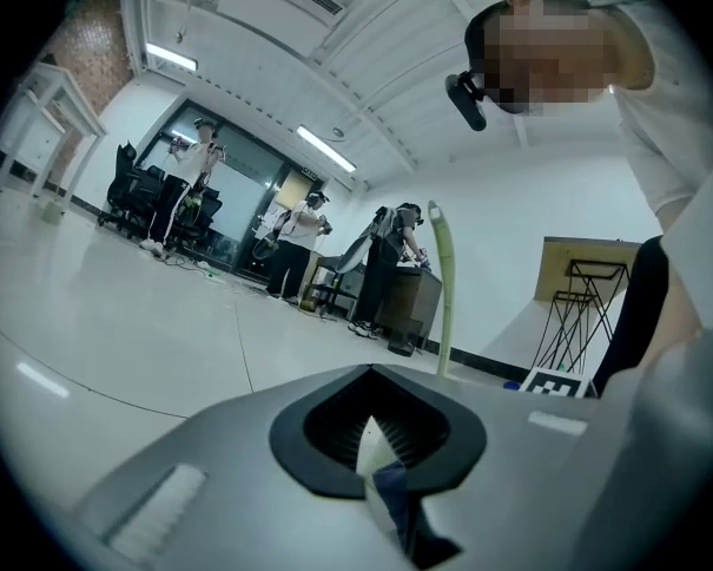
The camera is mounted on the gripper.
Query: Checking: how far is the surface at <299, 235> from my camera right now? A rough figure will do.
Result: approx. 2.1 m
Query: Report the point-to-point distance between the surface at <299, 235> and the surface at <455, 325>. A rough figure will do.
Result: approx. 2.0 m
Query: Would the surface at <455, 325> be more than 1 m from the camera in this shot? Write 1 for yes and 0 for no.
Result: 1
Query: Is it the surface at <427, 131> or the surface at <457, 348> that's closer to the camera?
Result: the surface at <457, 348>
Query: At what distance from the camera does the surface at <265, 128> appear? A rough figure will do.
Result: approx. 2.5 m
